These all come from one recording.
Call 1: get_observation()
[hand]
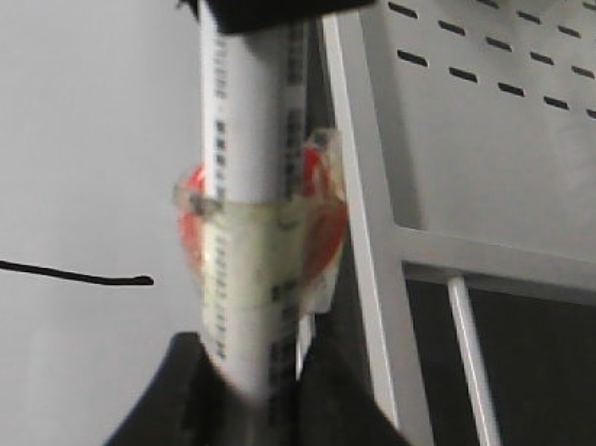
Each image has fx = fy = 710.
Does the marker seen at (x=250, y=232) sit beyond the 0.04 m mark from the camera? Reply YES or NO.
YES
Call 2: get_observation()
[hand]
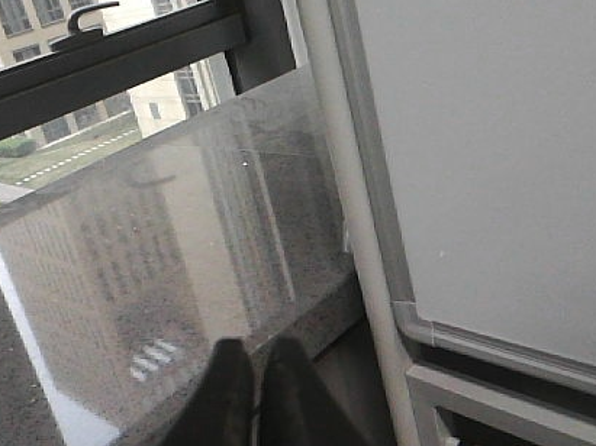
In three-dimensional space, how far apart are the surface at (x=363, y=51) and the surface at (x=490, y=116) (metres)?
0.084
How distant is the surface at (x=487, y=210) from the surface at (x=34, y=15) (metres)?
0.976
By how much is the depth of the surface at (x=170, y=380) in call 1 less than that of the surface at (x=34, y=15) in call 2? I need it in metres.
1.049
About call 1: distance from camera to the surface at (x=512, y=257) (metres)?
0.397
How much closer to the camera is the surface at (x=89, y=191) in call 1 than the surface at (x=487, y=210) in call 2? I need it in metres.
0.133
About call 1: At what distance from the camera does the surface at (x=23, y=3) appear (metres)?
0.291
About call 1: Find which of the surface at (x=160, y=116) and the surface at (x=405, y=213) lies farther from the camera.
surface at (x=405, y=213)
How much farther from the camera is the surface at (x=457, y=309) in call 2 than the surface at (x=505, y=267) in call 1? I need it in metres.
0.068
